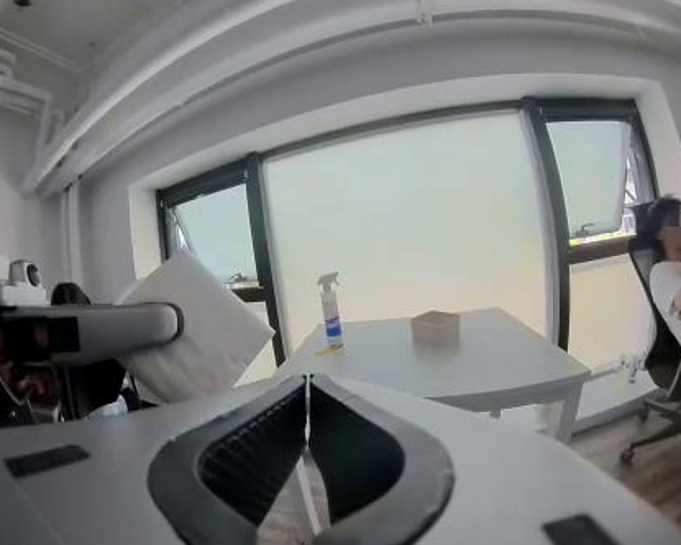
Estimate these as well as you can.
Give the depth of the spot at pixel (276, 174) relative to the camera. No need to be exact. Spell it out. One hundred forty-six centimetres.
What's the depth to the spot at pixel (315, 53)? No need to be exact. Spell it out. Ninety-one centimetres.
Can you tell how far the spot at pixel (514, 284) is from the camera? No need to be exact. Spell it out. One hundred twenty-five centimetres.
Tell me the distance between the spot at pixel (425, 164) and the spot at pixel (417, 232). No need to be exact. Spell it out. Thirty-eight centimetres.
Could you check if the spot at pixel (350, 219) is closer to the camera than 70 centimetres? No.
